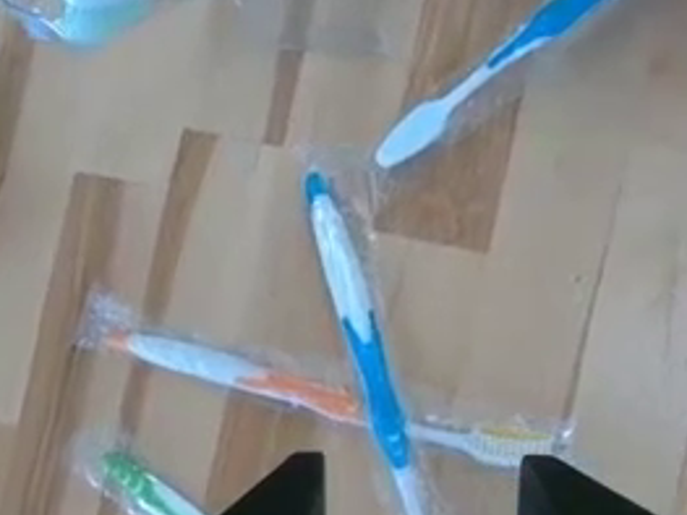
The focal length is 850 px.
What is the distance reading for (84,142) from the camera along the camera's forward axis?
36.7 cm

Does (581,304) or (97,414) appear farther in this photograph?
(97,414)

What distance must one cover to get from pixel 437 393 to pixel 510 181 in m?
0.09

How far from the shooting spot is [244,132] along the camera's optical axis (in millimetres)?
356

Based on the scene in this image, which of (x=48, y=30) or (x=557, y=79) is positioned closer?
(x=557, y=79)

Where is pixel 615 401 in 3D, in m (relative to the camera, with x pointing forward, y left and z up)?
(0.318, -0.103, -0.055)

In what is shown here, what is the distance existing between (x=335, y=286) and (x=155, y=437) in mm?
98

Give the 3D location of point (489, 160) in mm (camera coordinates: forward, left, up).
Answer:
(338, -57, 37)

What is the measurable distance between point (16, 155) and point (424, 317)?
189 millimetres

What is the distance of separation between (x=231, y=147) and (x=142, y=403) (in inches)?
4.40

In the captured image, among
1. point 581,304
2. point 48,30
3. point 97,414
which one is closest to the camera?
point 581,304

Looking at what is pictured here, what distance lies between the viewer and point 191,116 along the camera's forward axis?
0.36 metres

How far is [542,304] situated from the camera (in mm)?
327

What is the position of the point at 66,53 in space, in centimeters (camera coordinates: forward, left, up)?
(37.4, 11.9, 8.7)

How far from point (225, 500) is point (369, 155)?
0.494 ft

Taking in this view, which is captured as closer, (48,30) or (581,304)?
(581,304)

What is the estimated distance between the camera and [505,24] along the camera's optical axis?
0.34 metres

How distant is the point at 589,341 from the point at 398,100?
121mm

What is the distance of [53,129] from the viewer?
0.37 meters

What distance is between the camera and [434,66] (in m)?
0.35

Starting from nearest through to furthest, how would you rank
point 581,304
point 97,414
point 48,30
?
point 581,304 < point 97,414 < point 48,30

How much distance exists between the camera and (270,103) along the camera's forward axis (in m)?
0.36

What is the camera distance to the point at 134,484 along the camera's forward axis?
33.9cm
